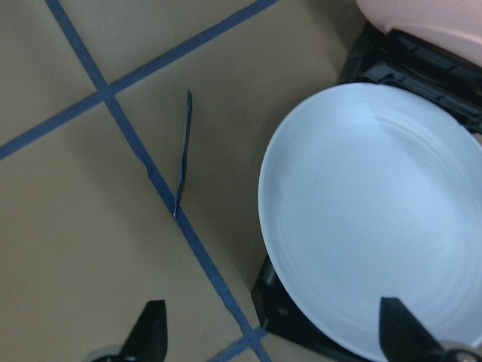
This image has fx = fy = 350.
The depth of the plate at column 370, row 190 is twenty-nine centimetres.
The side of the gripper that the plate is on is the right.
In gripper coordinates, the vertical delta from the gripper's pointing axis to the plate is four centimetres up.
